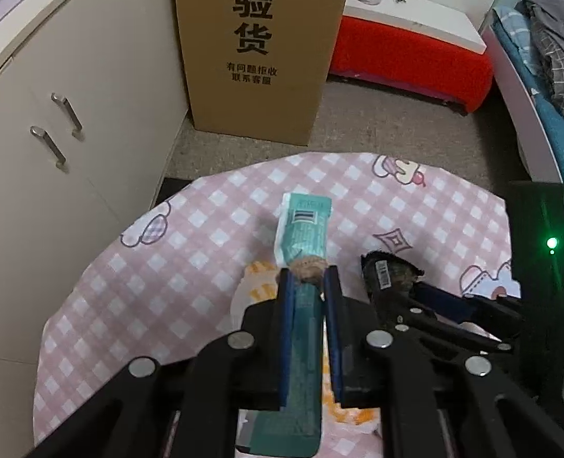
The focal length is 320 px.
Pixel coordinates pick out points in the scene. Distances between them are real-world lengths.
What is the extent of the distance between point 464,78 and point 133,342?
4.703 ft

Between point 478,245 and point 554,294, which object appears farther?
point 478,245

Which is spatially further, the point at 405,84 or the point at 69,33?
the point at 405,84

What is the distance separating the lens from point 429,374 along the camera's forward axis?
0.064m

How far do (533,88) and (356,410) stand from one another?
1290 millimetres

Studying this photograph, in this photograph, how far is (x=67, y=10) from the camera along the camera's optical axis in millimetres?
332

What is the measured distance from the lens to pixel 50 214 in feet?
1.470

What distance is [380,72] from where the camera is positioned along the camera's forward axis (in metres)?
1.160

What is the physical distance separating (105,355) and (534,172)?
1.219 meters

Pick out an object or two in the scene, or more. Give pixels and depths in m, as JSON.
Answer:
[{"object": "teal wrapper", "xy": [303, 229], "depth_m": 0.180}, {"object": "grey carpeted floor", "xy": [387, 125], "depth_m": 1.218}]

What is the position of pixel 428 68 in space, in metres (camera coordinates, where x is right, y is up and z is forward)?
(0.594, 0.646, 1.091)

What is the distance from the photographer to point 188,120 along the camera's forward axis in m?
1.131

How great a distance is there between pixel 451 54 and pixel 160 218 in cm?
126.8

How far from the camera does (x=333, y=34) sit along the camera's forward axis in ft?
2.383

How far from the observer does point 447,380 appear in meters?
0.066

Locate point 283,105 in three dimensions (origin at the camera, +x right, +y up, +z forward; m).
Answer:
(0.002, 0.395, 0.980)

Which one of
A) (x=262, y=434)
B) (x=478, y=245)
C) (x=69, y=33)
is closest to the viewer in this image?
(x=262, y=434)

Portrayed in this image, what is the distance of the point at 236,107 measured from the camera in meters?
0.998
